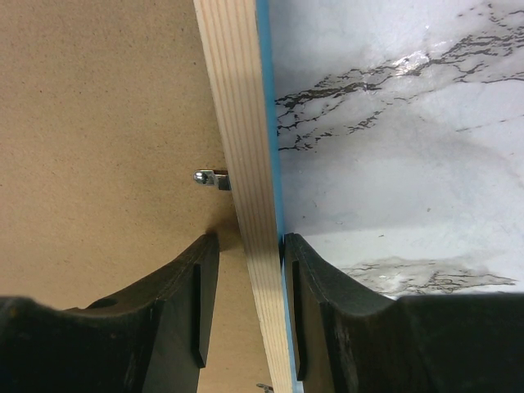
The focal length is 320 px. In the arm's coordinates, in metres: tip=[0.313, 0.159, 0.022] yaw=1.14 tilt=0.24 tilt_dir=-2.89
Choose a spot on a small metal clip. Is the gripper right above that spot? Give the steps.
Small metal clip: at (205, 176)
Going straight down, the gripper lands at: (251, 240)
Error right in the picture: about -0.020 m
Error up in the picture: about 0.031 m
Picture right, in the arm's axes = (cos(yaw), sin(yaw)) = (cos(1.14), sin(1.14)) = (0.418, 0.909)
Picture up, in the arm's axes = (-sin(yaw), cos(yaw)) = (-0.909, 0.418)
Move = error right * picture right + error up * picture up = -0.020 * (0.418, 0.909) + 0.031 * (-0.909, 0.418) = (-0.037, -0.005) m
Target = tip + move = (0.313, 0.159) + (-0.037, -0.005) = (0.276, 0.154) m
Length of the move = sqrt((-0.037)^2 + (-0.005)^2) = 0.037 m
Lined up (within 0.02 m)? 0.037 >= 0.02, so no
